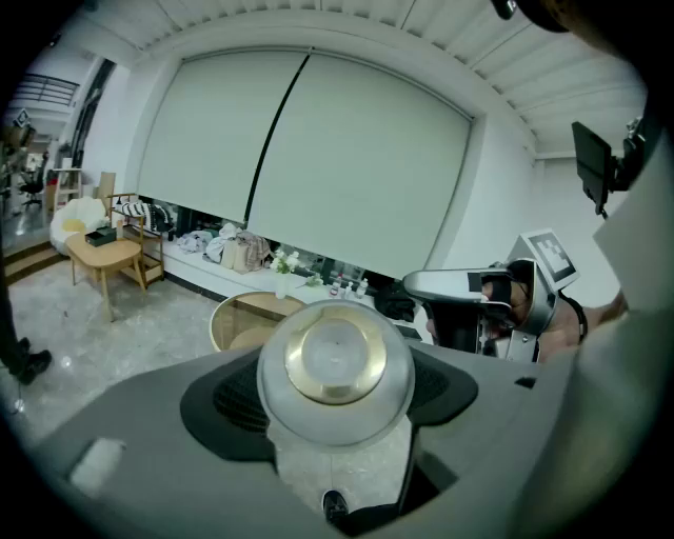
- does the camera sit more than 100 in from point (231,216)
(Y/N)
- N
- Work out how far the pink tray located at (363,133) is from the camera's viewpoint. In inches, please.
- I can't find the pink tray in this picture.
